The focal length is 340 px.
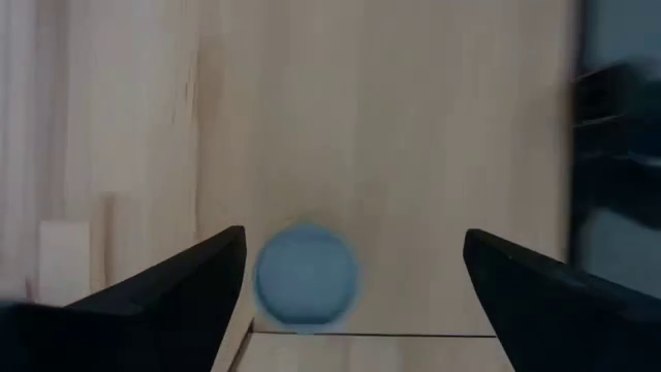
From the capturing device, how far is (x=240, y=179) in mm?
303

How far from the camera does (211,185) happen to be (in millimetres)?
302

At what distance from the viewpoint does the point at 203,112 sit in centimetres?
30.1

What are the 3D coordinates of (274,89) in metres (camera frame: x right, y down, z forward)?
(-0.053, -0.091, 0.304)

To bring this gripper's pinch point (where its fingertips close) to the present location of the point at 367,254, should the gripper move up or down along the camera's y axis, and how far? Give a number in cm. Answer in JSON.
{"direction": "down", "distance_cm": 4.2}

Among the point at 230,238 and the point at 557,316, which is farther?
the point at 230,238

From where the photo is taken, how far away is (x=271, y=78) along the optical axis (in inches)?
11.94

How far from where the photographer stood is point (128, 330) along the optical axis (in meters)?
0.05

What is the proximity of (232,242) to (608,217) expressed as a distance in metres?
0.38

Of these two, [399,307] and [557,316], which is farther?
[399,307]

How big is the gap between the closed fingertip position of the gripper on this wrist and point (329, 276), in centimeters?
11.1

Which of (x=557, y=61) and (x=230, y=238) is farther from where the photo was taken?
(x=557, y=61)

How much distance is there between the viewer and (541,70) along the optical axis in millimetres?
317

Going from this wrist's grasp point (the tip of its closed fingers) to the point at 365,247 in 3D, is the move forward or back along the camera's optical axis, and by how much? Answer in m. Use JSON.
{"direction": "forward", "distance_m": 0.200}

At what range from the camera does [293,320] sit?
0.21 metres

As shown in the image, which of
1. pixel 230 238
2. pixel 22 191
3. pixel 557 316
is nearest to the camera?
pixel 557 316

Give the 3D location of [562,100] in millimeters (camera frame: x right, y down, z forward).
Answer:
(221, -85, 318)

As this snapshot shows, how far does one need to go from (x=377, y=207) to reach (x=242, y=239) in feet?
0.72

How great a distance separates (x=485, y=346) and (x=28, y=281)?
0.43m

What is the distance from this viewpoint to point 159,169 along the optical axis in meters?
0.30

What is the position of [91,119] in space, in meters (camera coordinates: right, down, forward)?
(-0.216, -0.062, 0.296)

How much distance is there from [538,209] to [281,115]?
0.855 ft

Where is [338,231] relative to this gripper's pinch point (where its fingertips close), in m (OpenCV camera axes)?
(-0.005, 0.020, 0.199)

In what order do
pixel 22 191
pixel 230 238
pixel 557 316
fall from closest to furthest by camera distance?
1. pixel 557 316
2. pixel 230 238
3. pixel 22 191

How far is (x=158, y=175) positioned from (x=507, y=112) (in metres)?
0.33

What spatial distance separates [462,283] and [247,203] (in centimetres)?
21.6

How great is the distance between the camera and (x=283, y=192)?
305 millimetres
